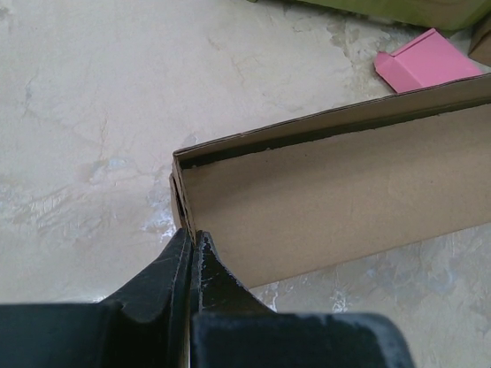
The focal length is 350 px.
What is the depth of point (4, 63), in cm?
39.3
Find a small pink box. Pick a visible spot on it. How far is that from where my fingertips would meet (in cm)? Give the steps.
Where the fingertips would meet: pixel (194, 238), depth ≈ 14.8 cm
Small pink box: pixel (426, 63), depth ≈ 39.9 cm
Forward = object depth − fingertip depth = 39.9 − 14.8 = 25.1 cm
Right of the fingertips ≈ 25.8 cm
Down from the fingertips ≈ -16.3 cm
Total distance = √(forward² + right² + down²) = √(25.1² + 25.8² + (-16.3)²) = 39.5 cm
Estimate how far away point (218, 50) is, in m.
0.419
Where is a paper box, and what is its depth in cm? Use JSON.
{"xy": [328, 187], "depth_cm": 17.1}
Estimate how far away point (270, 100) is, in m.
0.398
